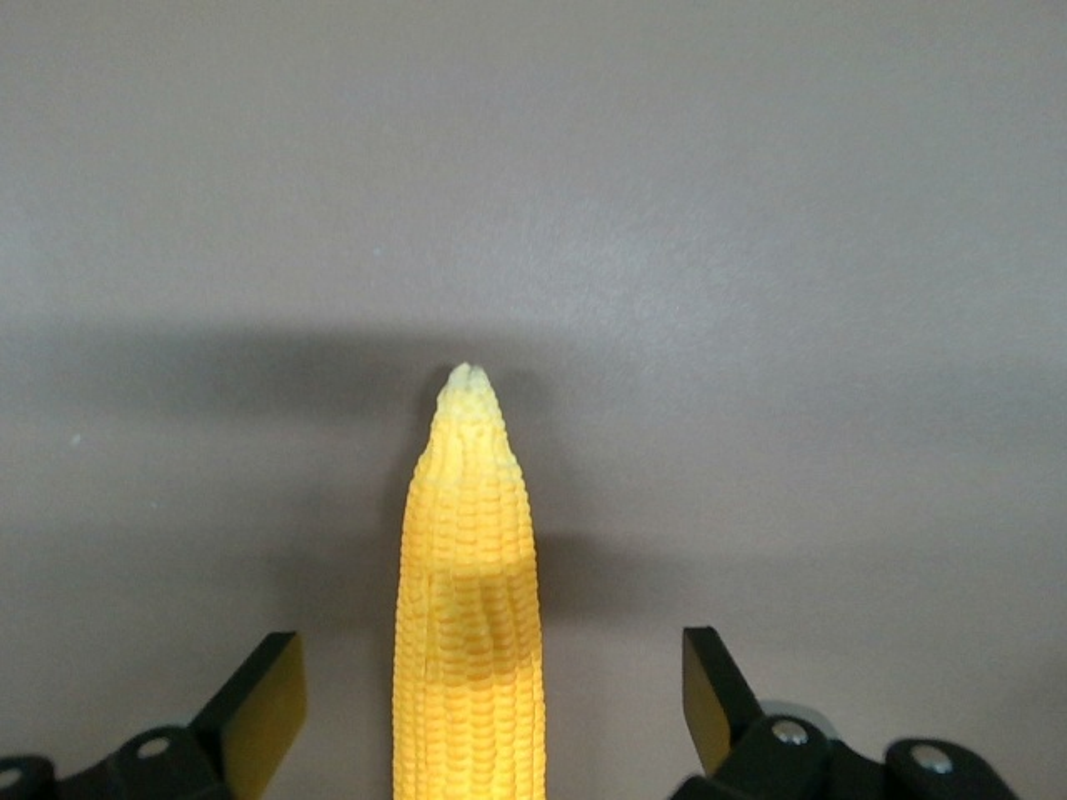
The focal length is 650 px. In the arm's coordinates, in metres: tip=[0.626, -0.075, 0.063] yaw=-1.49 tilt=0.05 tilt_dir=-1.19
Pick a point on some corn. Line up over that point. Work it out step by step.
Corn: at (469, 569)
Spot straight below the gripper: (496, 596)
Offset right in the image ~ -0.008 m
Offset up in the image ~ 0.010 m
Image right, in the arm's axes = (cos(yaw), sin(yaw)) = (cos(-1.49), sin(-1.49)) = (0.081, -0.997)
Image up, in the arm's axes = (-sin(yaw), cos(yaw)) = (0.997, 0.081)
Move = offset right * image right + offset up * image up = -0.008 * (0.081, -0.997) + 0.010 * (0.997, 0.081) = (0.009, 0.009) m
Goal = tip + move = (0.626, -0.075) + (0.009, 0.009) = (0.635, -0.066) m
Length of the move = sqrt(0.009**2 + 0.009**2) = 0.013 m
Lined up to begin with (within 0.02 m)? 0.013 < 0.02, so yes
